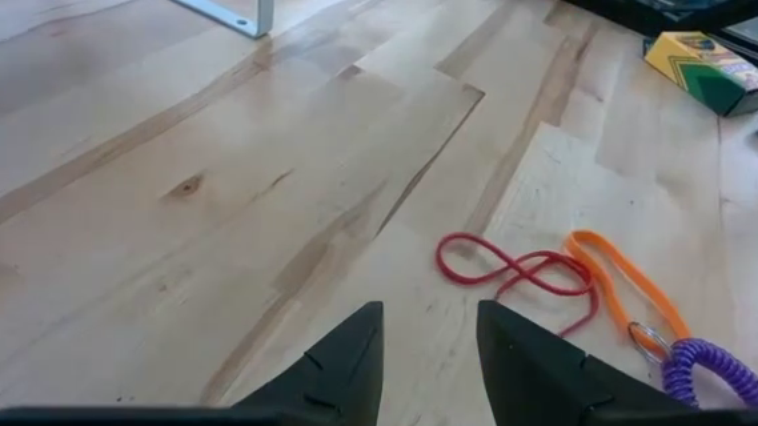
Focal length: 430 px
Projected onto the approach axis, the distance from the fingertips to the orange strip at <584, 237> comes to 125 millimetres.
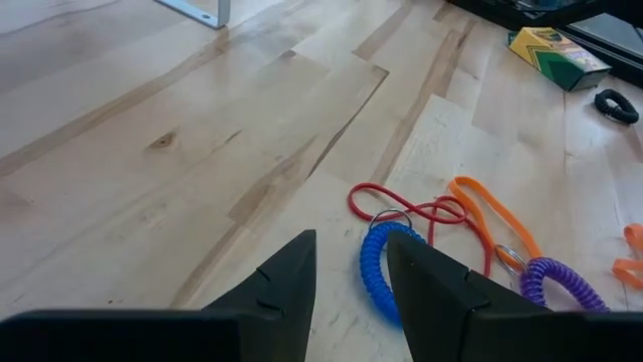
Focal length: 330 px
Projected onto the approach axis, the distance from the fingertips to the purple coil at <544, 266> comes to 62 millimetres.
